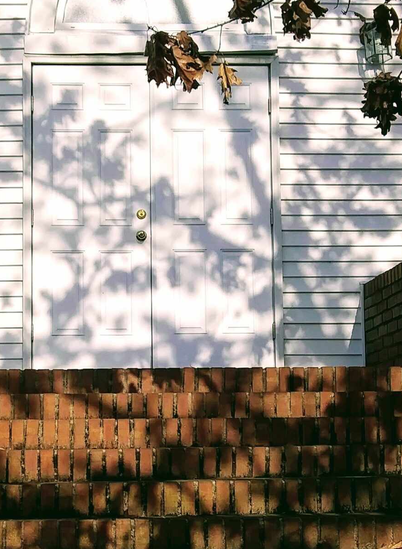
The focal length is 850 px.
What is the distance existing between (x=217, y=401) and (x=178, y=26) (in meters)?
3.49

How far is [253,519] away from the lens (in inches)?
134

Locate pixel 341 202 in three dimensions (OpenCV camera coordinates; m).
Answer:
(1.03, -0.52, 6.45)

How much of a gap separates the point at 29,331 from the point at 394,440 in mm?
2900

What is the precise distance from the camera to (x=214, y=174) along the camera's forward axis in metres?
6.50

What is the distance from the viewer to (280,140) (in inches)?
256

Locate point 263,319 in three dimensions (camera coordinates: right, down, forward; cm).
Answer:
(46, 34, 634)

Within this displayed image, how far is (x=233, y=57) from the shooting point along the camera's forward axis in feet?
21.8

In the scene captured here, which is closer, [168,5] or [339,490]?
[339,490]

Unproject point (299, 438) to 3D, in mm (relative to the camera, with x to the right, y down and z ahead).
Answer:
(493, 825, 4230)

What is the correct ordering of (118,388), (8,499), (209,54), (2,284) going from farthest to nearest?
(2,284), (118,388), (209,54), (8,499)

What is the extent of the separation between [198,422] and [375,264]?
273cm

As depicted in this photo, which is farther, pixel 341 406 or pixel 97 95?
pixel 97 95

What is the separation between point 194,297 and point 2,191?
1.59 metres

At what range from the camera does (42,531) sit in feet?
10.9

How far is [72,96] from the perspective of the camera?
649 cm

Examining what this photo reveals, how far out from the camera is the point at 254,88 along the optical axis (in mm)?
6624

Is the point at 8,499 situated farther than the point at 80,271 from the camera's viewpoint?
No

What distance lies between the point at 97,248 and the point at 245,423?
2.52 m

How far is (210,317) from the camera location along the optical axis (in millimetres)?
6308

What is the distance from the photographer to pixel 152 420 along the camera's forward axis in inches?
160

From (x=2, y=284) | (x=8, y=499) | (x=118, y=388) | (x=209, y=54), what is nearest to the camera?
(x=8, y=499)

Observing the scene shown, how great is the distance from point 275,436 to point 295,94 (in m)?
3.20
